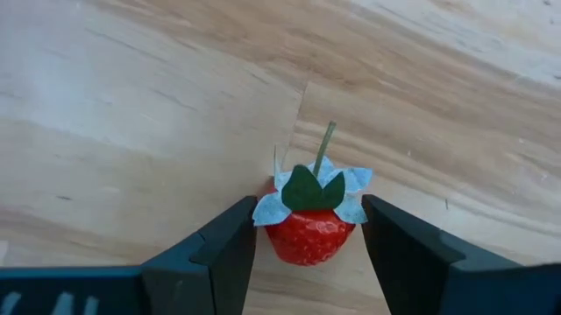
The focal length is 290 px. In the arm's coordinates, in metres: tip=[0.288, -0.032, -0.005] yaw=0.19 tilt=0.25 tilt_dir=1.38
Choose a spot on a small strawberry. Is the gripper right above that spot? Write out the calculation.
Small strawberry: pixel (308, 229)
Going straight down, the gripper lands at: (313, 207)
Gap right in the picture ~ -0.004 m
Gap up in the picture ~ -0.001 m
Picture right, in the arm's axes = (cos(yaw), sin(yaw)) = (cos(0.19), sin(0.19)) = (0.982, 0.189)
Picture up, in the arm's axes = (-sin(yaw), cos(yaw)) = (-0.189, 0.982)
Move = gap right * picture right + gap up * picture up = -0.004 * (0.982, 0.189) + (-0.001) * (-0.189, 0.982) = (-0.004, -0.002) m
New position = tip + move = (0.288, -0.032) + (-0.004, -0.002) = (0.284, -0.034) m
Length of the move = sqrt((-0.004)**2 + (-0.002)**2) = 0.004 m
Lined up (within 0.02 m)? 0.004 < 0.02, so yes
